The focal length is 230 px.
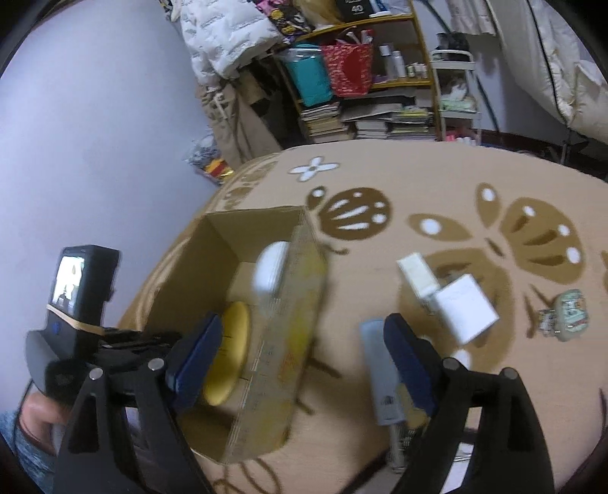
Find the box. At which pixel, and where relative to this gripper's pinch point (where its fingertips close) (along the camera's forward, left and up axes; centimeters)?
(213,266), offset (17.7, 12.4, 1.7)

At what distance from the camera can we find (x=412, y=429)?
0.152 meters

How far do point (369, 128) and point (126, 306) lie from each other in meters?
1.602

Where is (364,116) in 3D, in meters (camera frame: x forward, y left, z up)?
(0.992, -0.308, 0.671)

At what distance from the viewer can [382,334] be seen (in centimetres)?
21.3

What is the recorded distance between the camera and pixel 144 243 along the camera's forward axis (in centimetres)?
107.4

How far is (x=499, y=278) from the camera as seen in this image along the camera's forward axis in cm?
20.7

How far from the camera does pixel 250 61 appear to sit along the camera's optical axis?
801mm

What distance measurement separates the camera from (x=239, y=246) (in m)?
0.329

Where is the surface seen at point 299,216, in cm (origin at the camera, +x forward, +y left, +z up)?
(24.3, 0.4, 3.8)

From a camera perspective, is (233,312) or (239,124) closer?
(233,312)

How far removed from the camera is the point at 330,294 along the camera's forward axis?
28.9cm

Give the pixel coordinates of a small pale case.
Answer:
(572,314)

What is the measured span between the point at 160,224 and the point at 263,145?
2.369 feet

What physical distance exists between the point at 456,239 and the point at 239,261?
12.62 inches

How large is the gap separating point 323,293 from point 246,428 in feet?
0.630

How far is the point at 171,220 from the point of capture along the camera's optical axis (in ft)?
3.913

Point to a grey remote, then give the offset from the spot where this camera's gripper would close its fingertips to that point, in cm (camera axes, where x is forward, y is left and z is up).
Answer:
[380,376], offset (6.1, -7.2, -8.1)

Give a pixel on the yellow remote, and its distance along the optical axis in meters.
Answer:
(232, 350), 0.269 meters

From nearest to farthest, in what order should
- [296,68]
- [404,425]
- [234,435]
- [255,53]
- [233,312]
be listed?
[234,435] → [404,425] → [233,312] → [255,53] → [296,68]

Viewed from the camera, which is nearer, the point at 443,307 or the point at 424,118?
the point at 443,307
